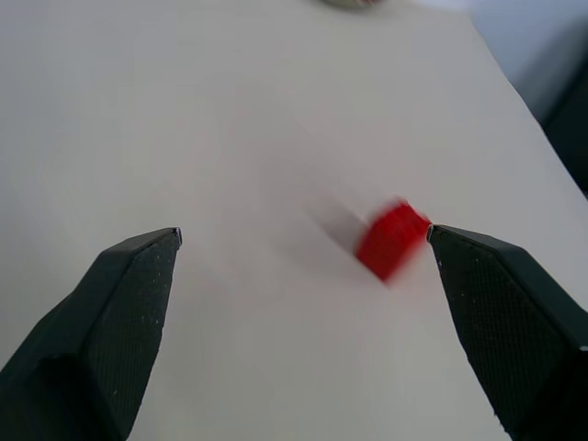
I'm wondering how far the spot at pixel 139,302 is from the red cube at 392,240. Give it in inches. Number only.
6.0

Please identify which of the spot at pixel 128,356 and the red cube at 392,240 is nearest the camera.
spot at pixel 128,356

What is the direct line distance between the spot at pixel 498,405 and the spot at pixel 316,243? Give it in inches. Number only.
6.6

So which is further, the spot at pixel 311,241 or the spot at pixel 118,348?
spot at pixel 311,241

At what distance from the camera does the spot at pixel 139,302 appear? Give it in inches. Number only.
2.9

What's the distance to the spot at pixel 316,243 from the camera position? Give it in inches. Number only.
9.3

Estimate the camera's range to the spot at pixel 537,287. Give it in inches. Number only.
2.5

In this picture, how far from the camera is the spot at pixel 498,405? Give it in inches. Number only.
2.8

